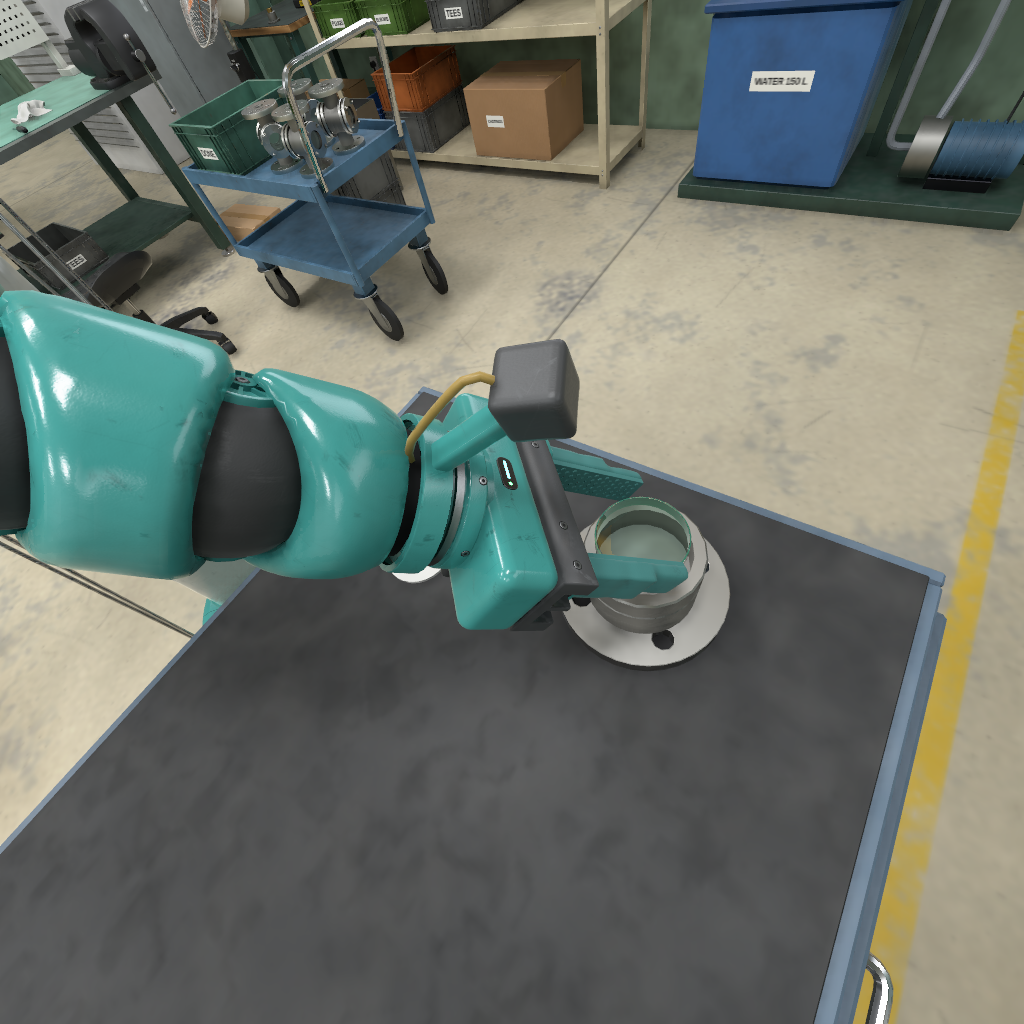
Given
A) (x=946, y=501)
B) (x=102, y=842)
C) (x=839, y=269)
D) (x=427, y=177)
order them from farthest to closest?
(x=427, y=177) > (x=839, y=269) > (x=946, y=501) > (x=102, y=842)

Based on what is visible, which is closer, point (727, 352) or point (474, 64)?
point (727, 352)

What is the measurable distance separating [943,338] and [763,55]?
49.40 inches

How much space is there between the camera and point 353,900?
0.951 feet

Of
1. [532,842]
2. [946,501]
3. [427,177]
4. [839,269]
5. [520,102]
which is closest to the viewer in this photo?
[532,842]

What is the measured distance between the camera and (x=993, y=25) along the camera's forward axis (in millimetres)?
1564

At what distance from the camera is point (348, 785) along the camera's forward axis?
325mm

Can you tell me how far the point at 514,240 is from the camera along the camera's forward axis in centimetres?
231.7

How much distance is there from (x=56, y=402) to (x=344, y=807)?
0.303 metres

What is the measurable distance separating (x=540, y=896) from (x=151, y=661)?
1.600 meters

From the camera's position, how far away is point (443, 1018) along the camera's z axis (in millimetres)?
255

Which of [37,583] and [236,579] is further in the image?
[37,583]

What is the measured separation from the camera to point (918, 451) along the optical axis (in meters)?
1.325

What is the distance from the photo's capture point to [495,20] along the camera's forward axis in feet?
7.263

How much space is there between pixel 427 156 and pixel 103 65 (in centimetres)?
152.4

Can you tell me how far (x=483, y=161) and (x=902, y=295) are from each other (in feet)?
7.316

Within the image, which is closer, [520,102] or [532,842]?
[532,842]

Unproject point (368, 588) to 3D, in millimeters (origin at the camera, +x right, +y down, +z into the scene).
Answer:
(-125, 66, 407)

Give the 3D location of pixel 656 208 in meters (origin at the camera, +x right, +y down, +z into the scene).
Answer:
(0.691, -1.451, 2.239)

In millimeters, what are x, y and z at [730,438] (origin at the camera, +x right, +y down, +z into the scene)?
(682, -230, 1463)

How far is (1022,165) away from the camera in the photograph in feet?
5.976

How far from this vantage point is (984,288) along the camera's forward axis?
160.2 cm

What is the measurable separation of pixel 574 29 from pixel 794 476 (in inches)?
83.12
